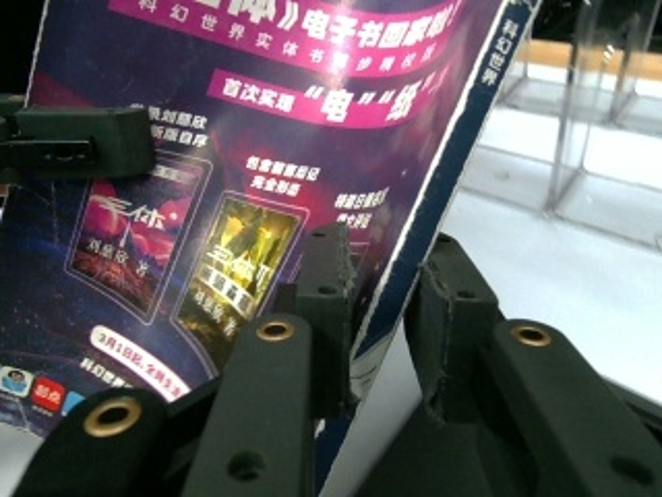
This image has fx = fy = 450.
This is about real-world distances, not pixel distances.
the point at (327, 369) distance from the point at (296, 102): 3.8 inches
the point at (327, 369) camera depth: 3.1 inches
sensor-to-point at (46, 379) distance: 7.0 inches
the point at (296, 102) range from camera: 5.7 inches
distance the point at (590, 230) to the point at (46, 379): 10.7 inches
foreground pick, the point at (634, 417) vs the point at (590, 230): The point at (634, 417)
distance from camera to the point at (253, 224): 6.1 inches
